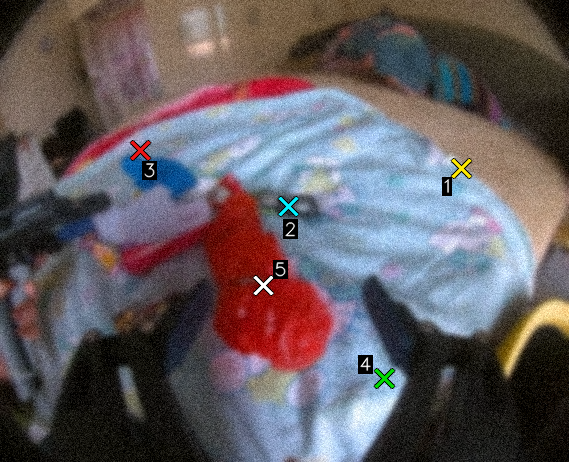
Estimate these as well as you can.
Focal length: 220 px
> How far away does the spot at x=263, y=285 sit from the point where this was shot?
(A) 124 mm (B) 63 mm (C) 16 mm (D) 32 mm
A
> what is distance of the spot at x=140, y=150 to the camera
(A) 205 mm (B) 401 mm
B
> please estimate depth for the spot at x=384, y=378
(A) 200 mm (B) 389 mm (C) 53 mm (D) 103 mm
D
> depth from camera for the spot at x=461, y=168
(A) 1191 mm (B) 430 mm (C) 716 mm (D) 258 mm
D
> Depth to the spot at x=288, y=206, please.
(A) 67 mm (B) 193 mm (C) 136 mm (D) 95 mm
B
